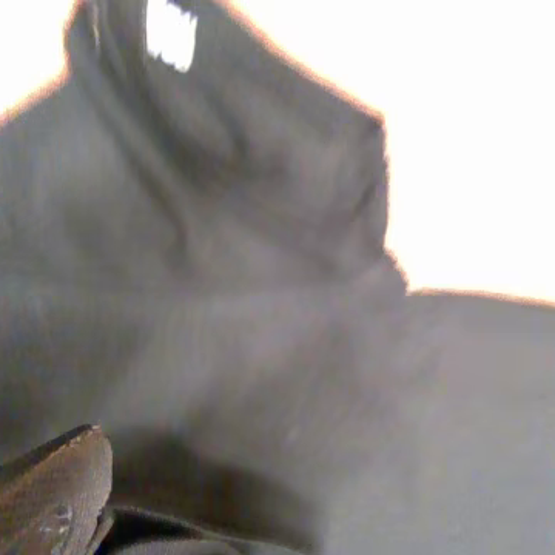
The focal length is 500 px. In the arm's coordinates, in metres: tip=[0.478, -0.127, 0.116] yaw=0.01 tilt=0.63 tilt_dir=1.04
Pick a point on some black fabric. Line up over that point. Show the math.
Black fabric: at (134, 279)
Spot straight below the gripper: (244, 379)
Gap right in the image ≈ -0.044 m
Gap up in the image ≈ 0.039 m
Image right, in the arm's axes = (cos(yaw), sin(yaw)) = (cos(0.01), sin(0.01)) = (1.000, 0.010)
Image up, in the arm's axes = (-sin(yaw), cos(yaw)) = (-0.010, 1.000)
Move = gap right * image right + gap up * image up = -0.044 * (1.000, 0.010) + 0.039 * (-0.010, 1.000) = (-0.044, 0.039) m
New position = tip + move = (0.478, -0.127) + (-0.044, 0.039) = (0.434, -0.088) m
Distance to move = sqrt((-0.044)^2 + 0.039^2) = 0.059 m
Lined up already (within 0.02 m)? 0.059 >= 0.02, so no
